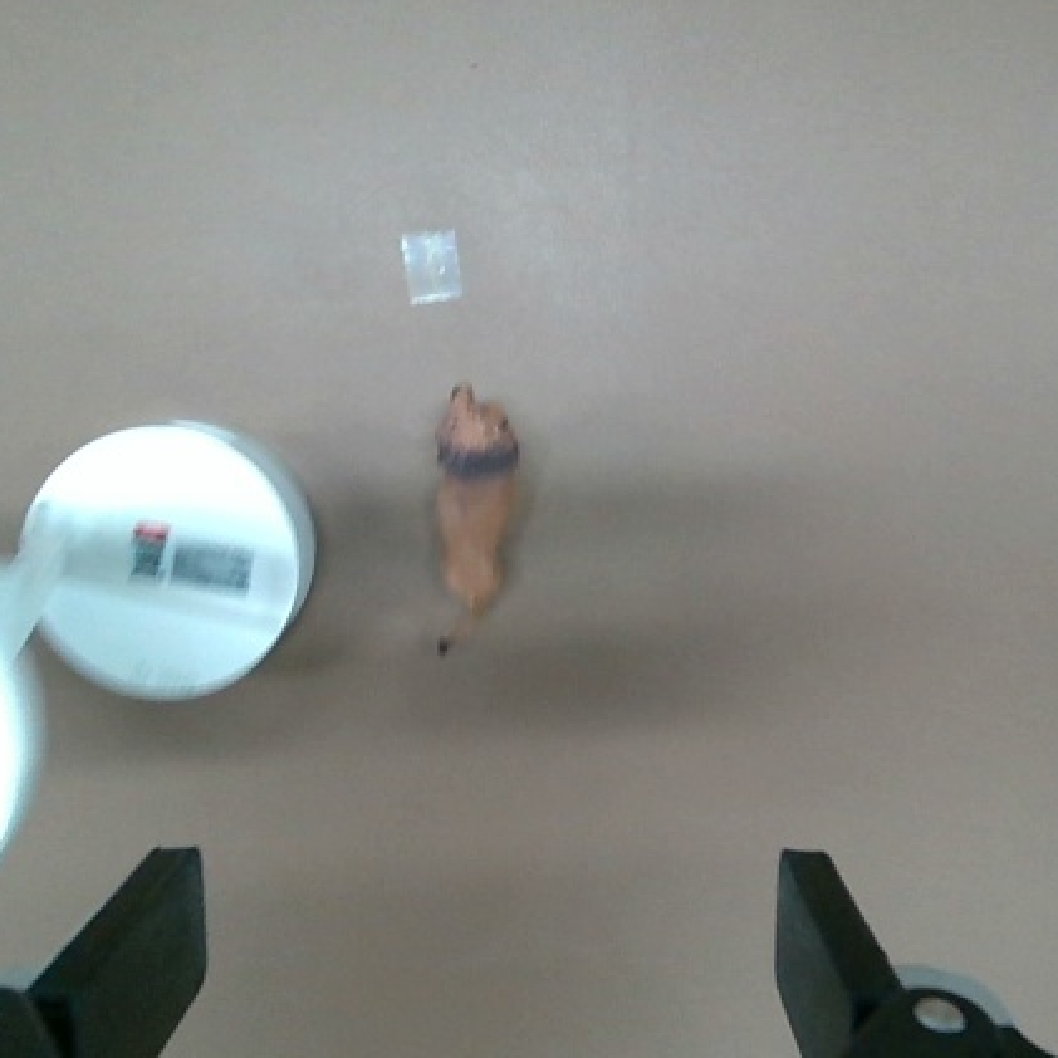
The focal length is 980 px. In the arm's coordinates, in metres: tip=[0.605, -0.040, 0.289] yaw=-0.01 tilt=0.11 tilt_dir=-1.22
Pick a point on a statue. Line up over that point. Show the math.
Statue: at (478, 501)
Where the gripper would land: (507, 517)
Offset right in the image ~ -0.010 m
Offset up in the image ~ 0.018 m
Image right, in the arm's axes = (cos(yaw), sin(yaw)) = (cos(-0.01), sin(-0.01)) = (1.000, -0.010)
Image up, in the arm's axes = (-sin(yaw), cos(yaw)) = (0.010, 1.000)
Move = offset right * image right + offset up * image up = -0.010 * (1.000, -0.010) + 0.018 * (0.010, 1.000) = (-0.010, 0.018) m
New position = tip + move = (0.605, -0.040) + (-0.010, 0.018) = (0.595, -0.022) m
Length of the move = sqrt((-0.010)**2 + 0.018**2) = 0.021 m
Lined up before moving (within 0.02 m)? 0.021 >= 0.02, so no
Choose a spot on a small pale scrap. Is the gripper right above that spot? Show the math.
Small pale scrap: at (430, 267)
Where the gripper would land: (507, 517)
Offset right in the image ~ -0.030 m
Offset up in the image ~ 0.115 m
Image right, in the arm's axes = (cos(yaw), sin(yaw)) = (cos(-0.01), sin(-0.01)) = (1.000, -0.010)
Image up, in the arm's axes = (-sin(yaw), cos(yaw)) = (0.010, 1.000)
Move = offset right * image right + offset up * image up = -0.030 * (1.000, -0.010) + 0.115 * (0.010, 1.000) = (-0.029, 0.115) m
New position = tip + move = (0.605, -0.040) + (-0.029, 0.115) = (0.576, 0.075) m
Length of the move = sqrt((-0.029)**2 + 0.115**2) = 0.119 m
Lined up (within 0.02 m)? 0.119 >= 0.02, so no
